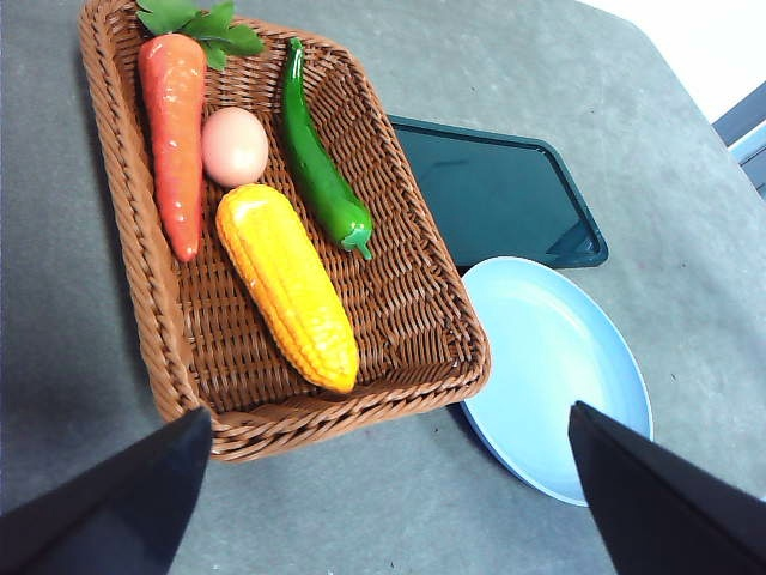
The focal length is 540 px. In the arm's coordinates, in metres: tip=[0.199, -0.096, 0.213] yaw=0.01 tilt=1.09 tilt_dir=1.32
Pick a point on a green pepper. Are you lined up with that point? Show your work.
Green pepper: at (320, 174)
Spot straight below the gripper: below the image
Offset right in the image: about 0.013 m
Offset up in the image: about 0.249 m
Image right, in the arm's axes = (cos(yaw), sin(yaw)) = (cos(0.01), sin(0.01)) = (1.000, 0.010)
Image up, in the arm's axes = (-sin(yaw), cos(yaw)) = (-0.010, 1.000)
Move = offset right * image right + offset up * image up = 0.013 * (1.000, 0.010) + 0.249 * (-0.010, 1.000) = (0.011, 0.249) m
New position = tip + move = (0.199, -0.096) + (0.011, 0.249) = (0.210, 0.153) m
Distance to move = sqrt(0.011^2 + 0.249^2) = 0.249 m
Lined up (within 0.02 m)? 0.249 >= 0.02, so no
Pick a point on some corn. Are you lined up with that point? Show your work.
Corn: at (289, 286)
Spot straight below the gripper: below the image
Offset right in the image: about 0.001 m
Offset up in the image: about 0.136 m
Image right, in the arm's axes = (cos(yaw), sin(yaw)) = (cos(0.01), sin(0.01)) = (1.000, 0.010)
Image up, in the arm's axes = (-sin(yaw), cos(yaw)) = (-0.010, 1.000)
Move = offset right * image right + offset up * image up = 0.001 * (1.000, 0.010) + 0.136 * (-0.010, 1.000) = (0.000, 0.136) m
New position = tip + move = (0.199, -0.096) + (0.000, 0.136) = (0.199, 0.040) m
Distance to move = sqrt(0.000^2 + 0.136^2) = 0.136 m
Lined up (within 0.02 m)? 0.136 >= 0.02, so no
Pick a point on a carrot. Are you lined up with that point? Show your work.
Carrot: at (174, 133)
Spot straight below the gripper: below the image
Offset right in the image: about -0.081 m
Offset up in the image: about 0.221 m
Image right, in the arm's axes = (cos(yaw), sin(yaw)) = (cos(0.01), sin(0.01)) = (1.000, 0.010)
Image up, in the arm's axes = (-sin(yaw), cos(yaw)) = (-0.010, 1.000)
Move = offset right * image right + offset up * image up = -0.081 * (1.000, 0.010) + 0.221 * (-0.010, 1.000) = (-0.083, 0.220) m
New position = tip + move = (0.199, -0.096) + (-0.083, 0.220) = (0.116, 0.124) m
Distance to move = sqrt((-0.083)^2 + 0.220^2) = 0.235 m
Lined up (within 0.02 m)? 0.235 >= 0.02, so no
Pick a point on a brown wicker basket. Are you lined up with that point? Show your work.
Brown wicker basket: at (413, 361)
Spot straight below the gripper: below the image
Offset right in the image: about 0.098 m
Offset up in the image: about 0.132 m
Image right, in the arm's axes = (cos(yaw), sin(yaw)) = (cos(0.01), sin(0.01)) = (1.000, 0.010)
Image up, in the arm's axes = (-sin(yaw), cos(yaw)) = (-0.010, 1.000)
Move = offset right * image right + offset up * image up = 0.098 * (1.000, 0.010) + 0.132 * (-0.010, 1.000) = (0.097, 0.133) m
New position = tip + move = (0.199, -0.096) + (0.097, 0.133) = (0.296, 0.037) m
Distance to move = sqrt(0.097^2 + 0.133^2) = 0.165 m
Lined up (within 0.02 m)? 0.165 >= 0.02, so no
